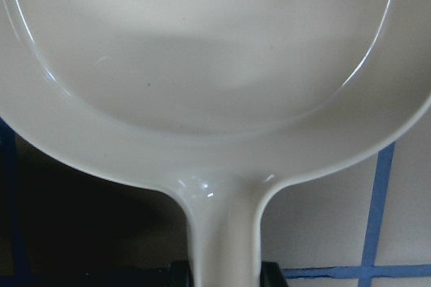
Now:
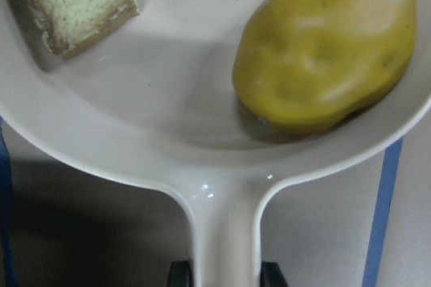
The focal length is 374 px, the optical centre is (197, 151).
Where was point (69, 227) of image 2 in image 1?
[73, 191]
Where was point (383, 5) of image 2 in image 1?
out of view
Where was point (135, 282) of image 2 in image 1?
[140, 246]
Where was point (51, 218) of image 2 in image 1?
[56, 181]
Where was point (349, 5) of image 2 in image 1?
out of view
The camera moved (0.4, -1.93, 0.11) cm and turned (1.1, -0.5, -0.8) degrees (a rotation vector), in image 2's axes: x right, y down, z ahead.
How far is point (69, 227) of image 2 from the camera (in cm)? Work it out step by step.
Match in image 1: (73, 191)
Lens distortion: small
Without the rotation = (73, 191) rotated by (-1.1, 0.5, 0.8) degrees = (76, 196)
Disparity in y = 196 − 227 = -31 px
Pixels from centre = 196 − 151 = 45 px
Depth = (focal length × move down − pixels from centre × move ahead) / disparity = (374 × (-1.93) − 45 × 0.11) / (-31) = (-721.82 − 4.95) / (-31) = -726.77 / (-31) = 23.4 cm
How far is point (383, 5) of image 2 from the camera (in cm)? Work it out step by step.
Match in image 1: out of view, so can't triangulate
Estimated depth ≈ 15.1 cm
